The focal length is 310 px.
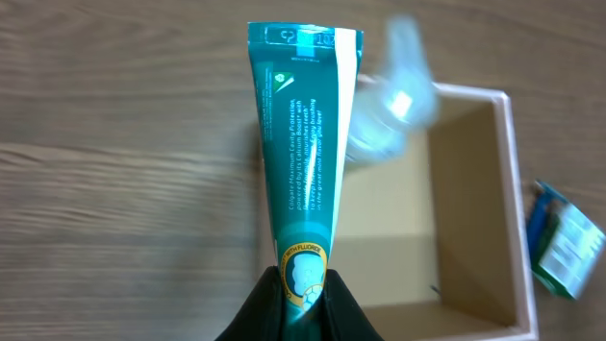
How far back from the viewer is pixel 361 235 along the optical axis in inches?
12.11

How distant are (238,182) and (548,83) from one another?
421mm

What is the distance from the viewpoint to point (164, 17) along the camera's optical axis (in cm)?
29.7

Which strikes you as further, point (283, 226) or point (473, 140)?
point (473, 140)

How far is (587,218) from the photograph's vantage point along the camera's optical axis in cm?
34.6

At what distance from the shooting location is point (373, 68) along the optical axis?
0.344 metres

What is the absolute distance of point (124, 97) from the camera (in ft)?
0.906

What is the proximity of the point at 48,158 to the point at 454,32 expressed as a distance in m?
0.444

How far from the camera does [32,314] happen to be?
235 mm

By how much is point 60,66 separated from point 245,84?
0.158m

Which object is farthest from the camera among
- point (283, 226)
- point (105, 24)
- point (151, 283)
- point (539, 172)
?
point (539, 172)

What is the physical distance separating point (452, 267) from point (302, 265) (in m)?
0.274

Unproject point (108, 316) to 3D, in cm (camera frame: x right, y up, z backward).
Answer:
(-15.5, -11.6, -24.6)

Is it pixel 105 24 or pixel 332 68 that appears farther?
pixel 105 24

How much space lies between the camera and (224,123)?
0.294 metres

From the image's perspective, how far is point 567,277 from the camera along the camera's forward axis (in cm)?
32.7

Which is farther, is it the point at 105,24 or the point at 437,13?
the point at 437,13

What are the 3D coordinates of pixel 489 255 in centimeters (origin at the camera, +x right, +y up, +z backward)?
(15.4, -7.1, -25.4)

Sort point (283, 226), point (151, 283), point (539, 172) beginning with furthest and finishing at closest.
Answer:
1. point (539, 172)
2. point (151, 283)
3. point (283, 226)

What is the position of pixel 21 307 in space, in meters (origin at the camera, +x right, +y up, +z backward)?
(-0.211, -0.103, -0.234)

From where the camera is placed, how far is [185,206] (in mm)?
274

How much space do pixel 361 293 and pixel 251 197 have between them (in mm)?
140

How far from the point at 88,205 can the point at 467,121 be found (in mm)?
336
